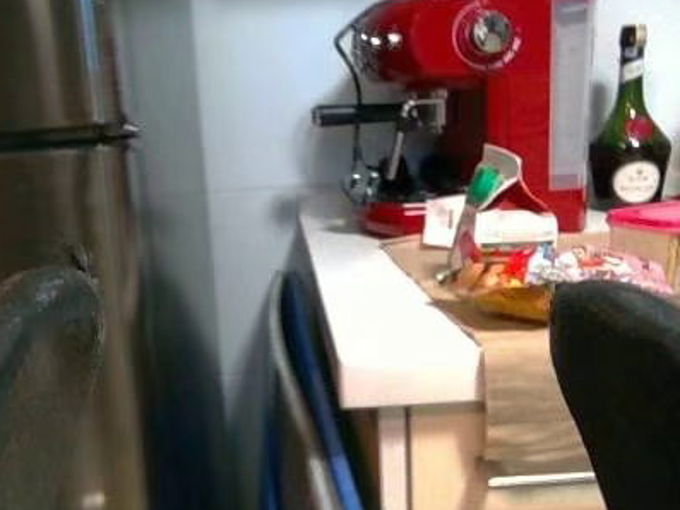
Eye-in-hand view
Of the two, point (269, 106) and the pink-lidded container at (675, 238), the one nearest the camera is the pink-lidded container at (675, 238).
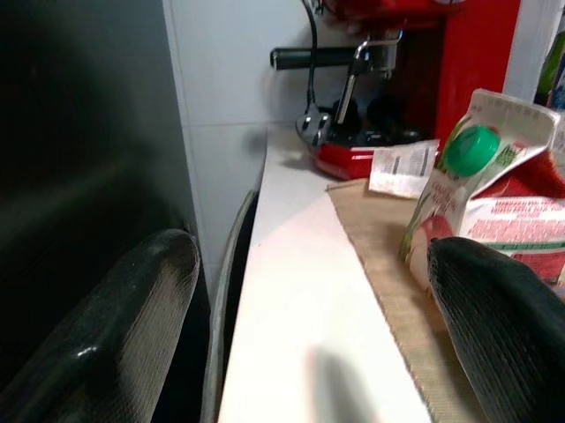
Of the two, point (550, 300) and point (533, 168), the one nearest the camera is point (550, 300).
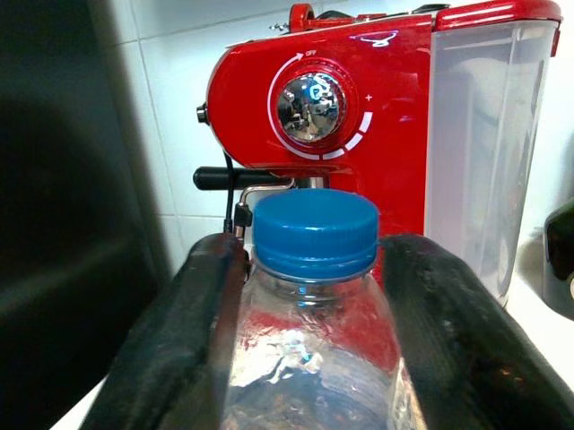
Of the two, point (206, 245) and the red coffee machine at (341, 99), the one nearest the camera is point (206, 245).
